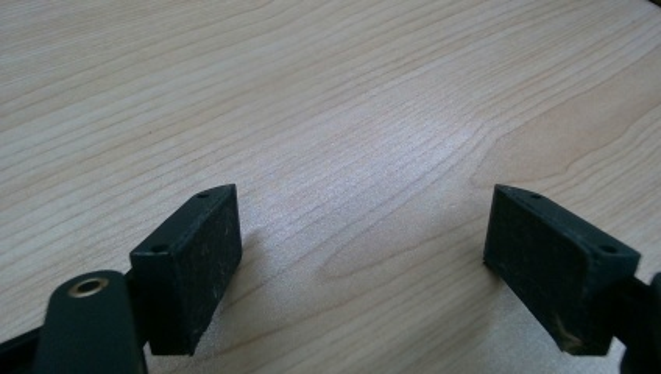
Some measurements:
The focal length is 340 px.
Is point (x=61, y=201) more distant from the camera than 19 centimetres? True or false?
False
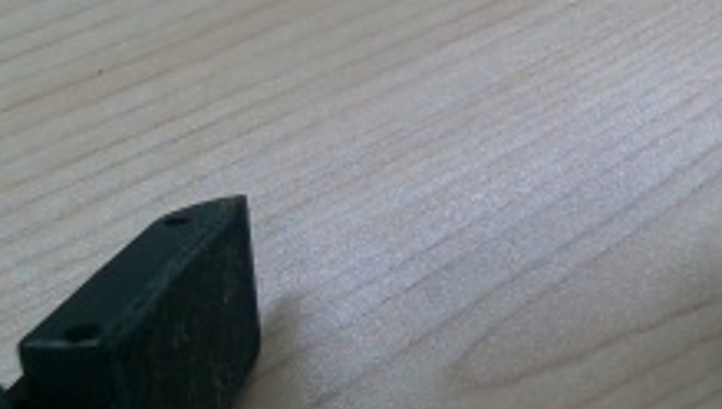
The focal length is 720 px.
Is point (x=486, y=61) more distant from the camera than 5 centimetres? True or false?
True
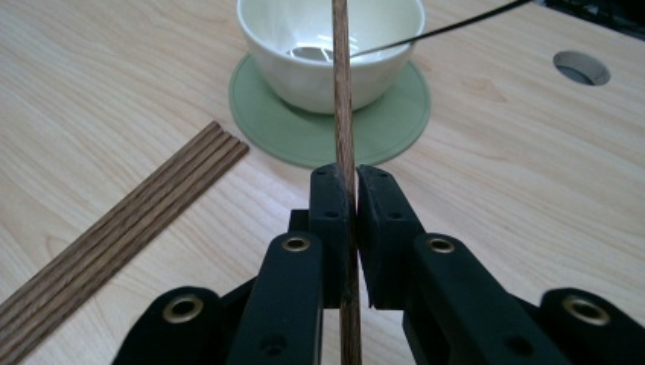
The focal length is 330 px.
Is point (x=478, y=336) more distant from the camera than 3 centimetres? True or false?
True
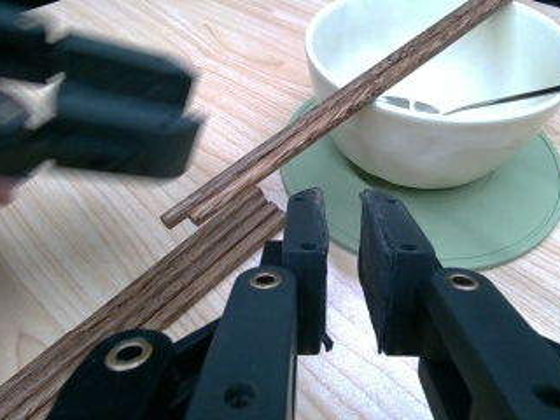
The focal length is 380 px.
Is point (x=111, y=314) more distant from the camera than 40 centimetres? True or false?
False
